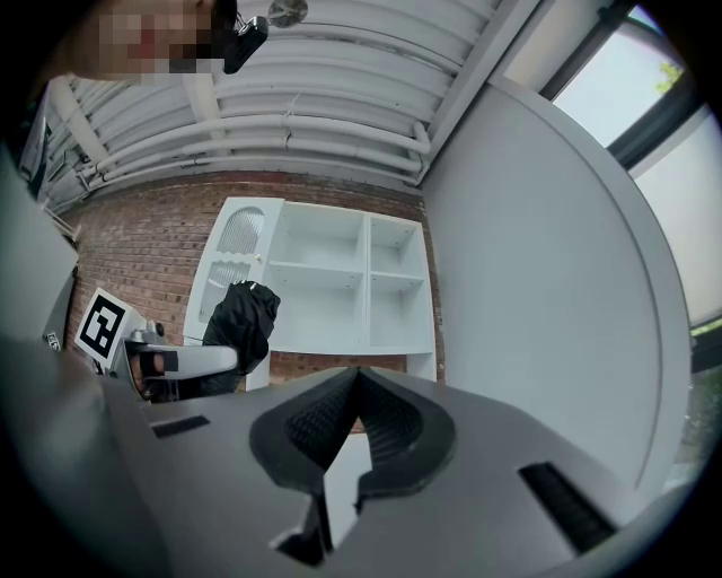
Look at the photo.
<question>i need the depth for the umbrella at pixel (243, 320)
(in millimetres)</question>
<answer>That's 155 millimetres.</answer>
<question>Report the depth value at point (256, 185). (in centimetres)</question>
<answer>Roughly 106 centimetres from the viewpoint.</answer>
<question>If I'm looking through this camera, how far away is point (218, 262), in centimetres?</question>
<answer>Estimated at 55 centimetres.</answer>
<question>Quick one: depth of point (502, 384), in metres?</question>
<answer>0.56 metres or so.</answer>
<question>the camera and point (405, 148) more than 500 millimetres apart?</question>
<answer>Yes.</answer>
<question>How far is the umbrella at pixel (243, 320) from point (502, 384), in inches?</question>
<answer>~37 inches</answer>
